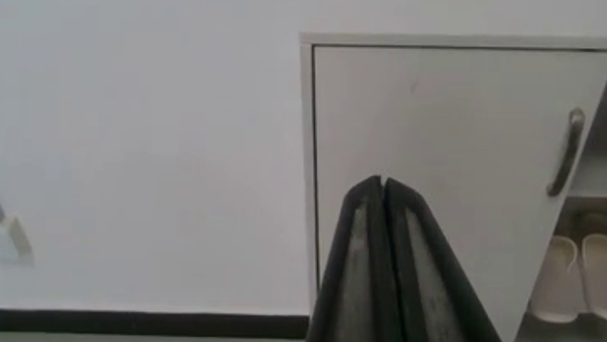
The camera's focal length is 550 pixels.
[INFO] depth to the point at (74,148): 0.87 m.
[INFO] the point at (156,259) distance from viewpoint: 1.01 m.
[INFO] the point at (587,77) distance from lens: 0.45 m.
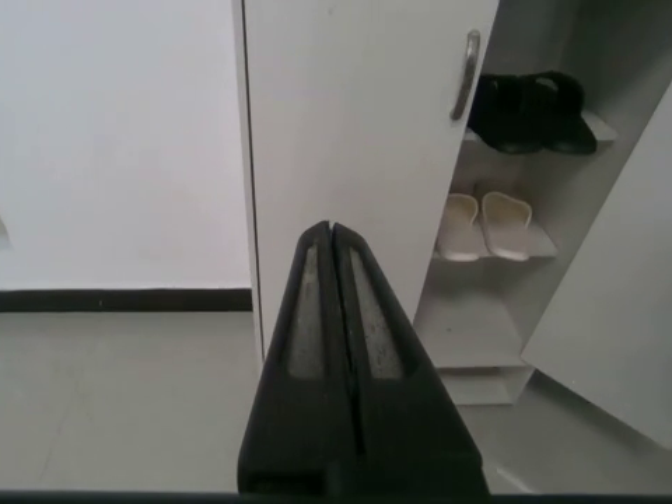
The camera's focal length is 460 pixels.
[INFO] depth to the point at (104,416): 0.86 m.
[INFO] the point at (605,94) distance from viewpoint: 0.67 m.
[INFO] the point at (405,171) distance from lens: 0.56 m.
